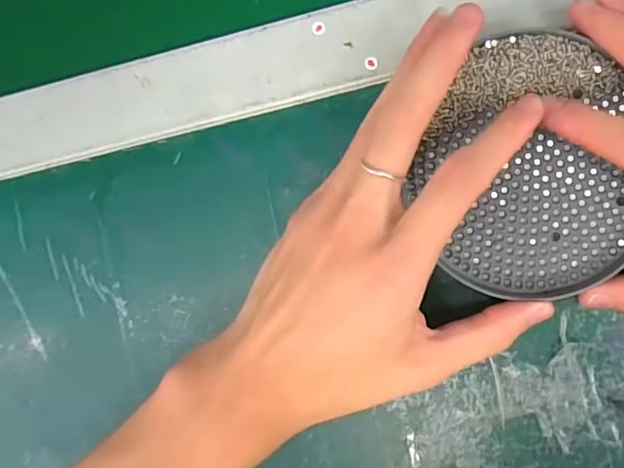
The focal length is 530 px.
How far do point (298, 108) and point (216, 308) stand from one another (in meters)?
0.106

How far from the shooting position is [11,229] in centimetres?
30.5

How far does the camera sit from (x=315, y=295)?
0.680 feet

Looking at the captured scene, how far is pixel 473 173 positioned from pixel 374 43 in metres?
0.091

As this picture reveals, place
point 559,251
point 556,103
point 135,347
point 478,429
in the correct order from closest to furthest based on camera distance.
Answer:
point 556,103 → point 559,251 → point 478,429 → point 135,347

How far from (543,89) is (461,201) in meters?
0.071

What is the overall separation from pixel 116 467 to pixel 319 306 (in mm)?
109

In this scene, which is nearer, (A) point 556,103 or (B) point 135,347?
(A) point 556,103

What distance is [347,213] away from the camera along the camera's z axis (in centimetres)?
20.0

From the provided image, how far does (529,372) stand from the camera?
232 mm

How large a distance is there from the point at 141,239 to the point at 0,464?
145 mm

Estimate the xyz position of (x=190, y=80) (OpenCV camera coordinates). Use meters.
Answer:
(-0.058, -0.076, 0.271)

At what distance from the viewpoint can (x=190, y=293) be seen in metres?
0.278

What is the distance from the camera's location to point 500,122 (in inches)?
7.36

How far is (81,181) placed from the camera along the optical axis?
0.289 metres

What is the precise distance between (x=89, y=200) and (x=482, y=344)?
0.670 feet

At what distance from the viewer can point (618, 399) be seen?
0.221 meters

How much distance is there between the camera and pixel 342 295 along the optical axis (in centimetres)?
19.9

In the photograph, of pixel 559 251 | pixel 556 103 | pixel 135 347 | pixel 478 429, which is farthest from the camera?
pixel 135 347

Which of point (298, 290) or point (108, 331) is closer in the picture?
point (298, 290)

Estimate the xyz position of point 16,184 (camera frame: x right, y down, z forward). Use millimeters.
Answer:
(-147, -27, 304)

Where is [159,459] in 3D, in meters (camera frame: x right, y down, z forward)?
(-0.057, 0.088, 0.228)

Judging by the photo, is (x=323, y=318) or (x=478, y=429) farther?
(x=478, y=429)
